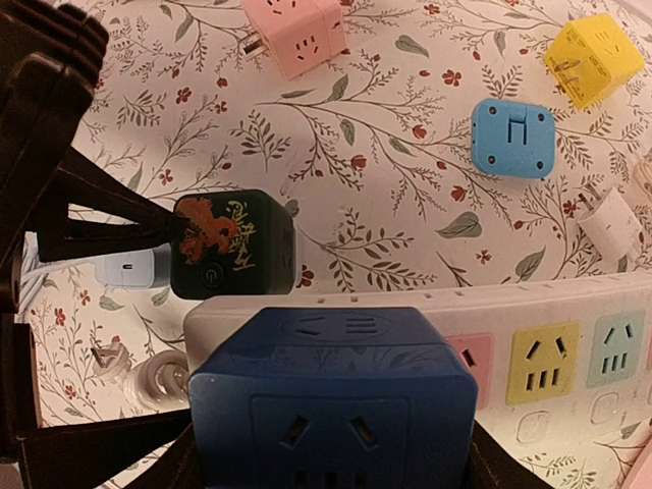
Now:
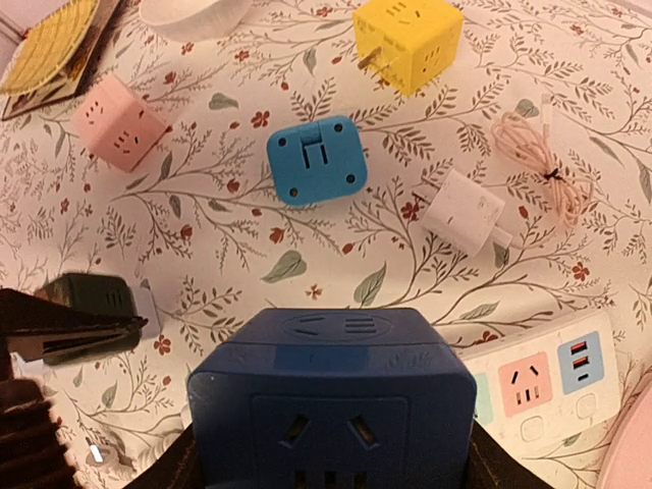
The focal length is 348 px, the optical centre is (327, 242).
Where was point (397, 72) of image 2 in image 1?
[581, 87]
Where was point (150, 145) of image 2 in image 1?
[322, 60]
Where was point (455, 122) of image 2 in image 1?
[609, 146]
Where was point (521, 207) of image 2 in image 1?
[640, 232]
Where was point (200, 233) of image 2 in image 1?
[375, 168]
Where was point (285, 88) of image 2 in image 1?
[477, 58]
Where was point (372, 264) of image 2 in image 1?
[535, 244]
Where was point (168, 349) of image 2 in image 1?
[308, 283]
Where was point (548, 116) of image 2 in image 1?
out of view
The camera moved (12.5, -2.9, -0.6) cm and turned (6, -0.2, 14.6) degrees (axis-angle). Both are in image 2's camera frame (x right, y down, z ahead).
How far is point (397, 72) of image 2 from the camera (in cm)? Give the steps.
Match in image 1: (581, 87)
Lens distortion: too large to triangulate
Estimated depth: about 23.4 cm
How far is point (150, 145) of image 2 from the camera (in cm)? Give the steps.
Match in image 1: (322, 60)
Lens distortion: too large to triangulate
Estimated depth: about 28.2 cm
